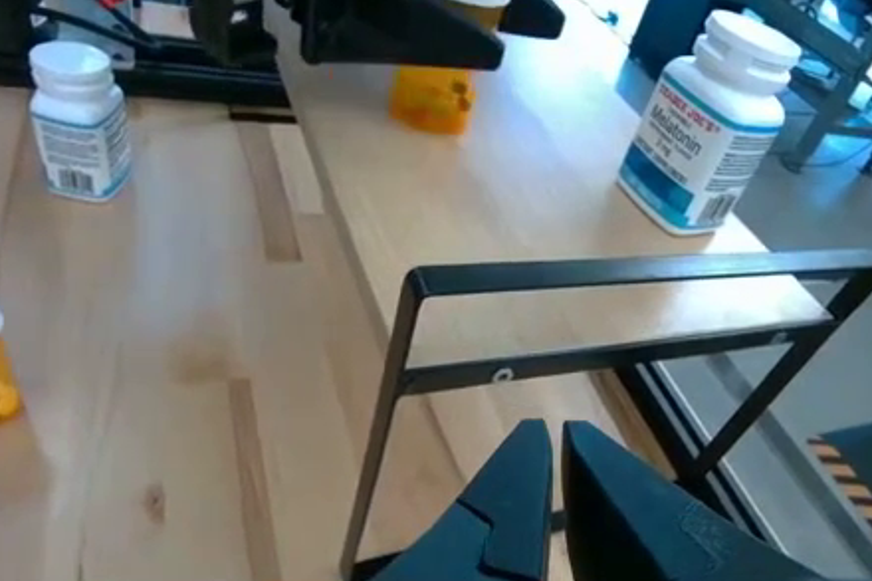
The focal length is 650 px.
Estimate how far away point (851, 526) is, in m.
1.55
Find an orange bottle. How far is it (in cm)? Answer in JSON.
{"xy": [435, 98], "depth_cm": 28.3}
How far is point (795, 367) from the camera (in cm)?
29.4
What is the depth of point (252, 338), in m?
0.37
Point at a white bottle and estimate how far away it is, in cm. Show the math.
Position in the image: (712, 123)
Opposite edges: (653, 96), (766, 153)
Apparent span = √((766 − 653)² + (153 − 96)²) = 127 px
Physical span ≈ 5.3 cm
Depth = focal length × physical span / apparent span = 650 × 5.3 / 127 = 27.1 cm
